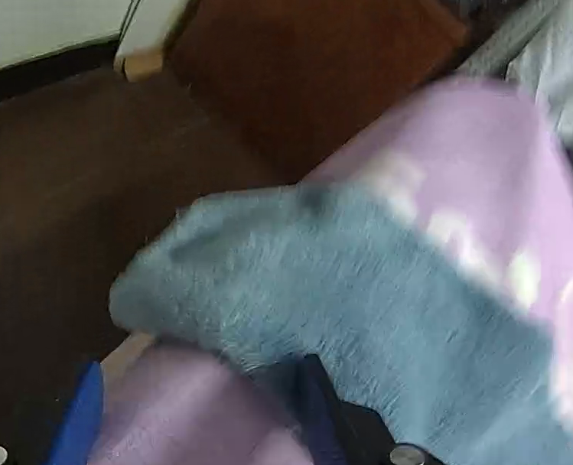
Q: how far away is the spot at pixel (473, 89) from the camera in this shot
A: 0.402 m
Q: which is deeper the spot at pixel (72, 351) or the spot at pixel (89, 19)
A: the spot at pixel (89, 19)
Q: Which is nearest the camera out of the spot at pixel (60, 63) and the spot at pixel (359, 431)?
A: the spot at pixel (359, 431)
Q: Let me know the depth of the spot at pixel (14, 251).
A: 0.785 m
Q: Depth to the spot at pixel (24, 328), please.
A: 0.729 m
